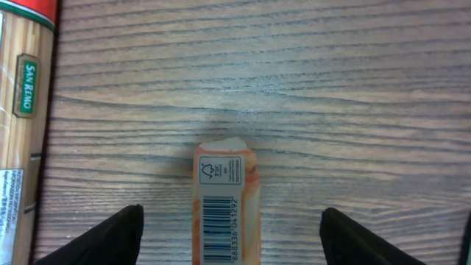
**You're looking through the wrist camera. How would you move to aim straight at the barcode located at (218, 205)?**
left by 0.6 cm; up by 0.8 cm

